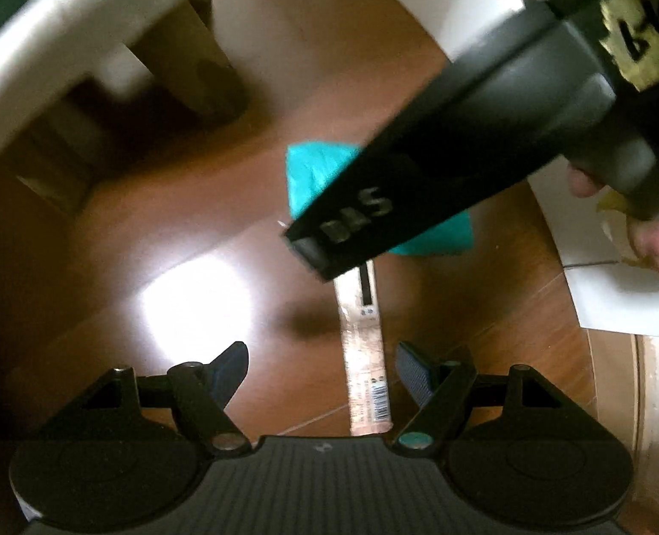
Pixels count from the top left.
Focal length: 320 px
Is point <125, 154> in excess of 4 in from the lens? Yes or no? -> yes
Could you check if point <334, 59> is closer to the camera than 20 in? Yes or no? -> yes
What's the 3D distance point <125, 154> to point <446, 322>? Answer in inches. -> I get 11.3 in.
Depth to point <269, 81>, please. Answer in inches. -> Around 8.5 in.
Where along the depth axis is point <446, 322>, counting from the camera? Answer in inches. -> 8.8 in or so.
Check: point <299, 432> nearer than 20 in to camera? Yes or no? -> yes
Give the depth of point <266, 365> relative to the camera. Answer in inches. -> Estimated at 8.4 in.
